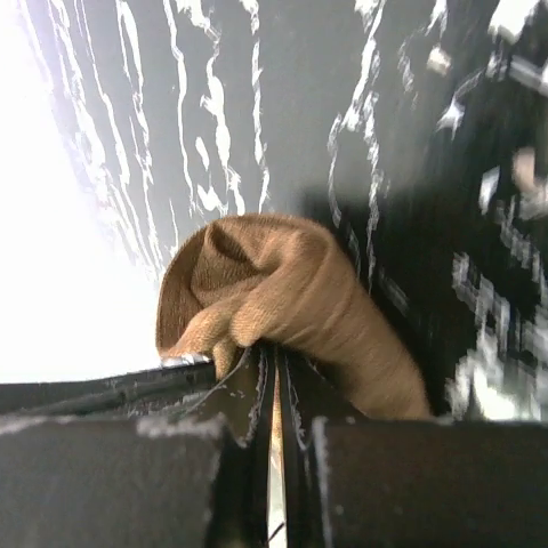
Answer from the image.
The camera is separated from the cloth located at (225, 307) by 5 inches.
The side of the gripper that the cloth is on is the left.
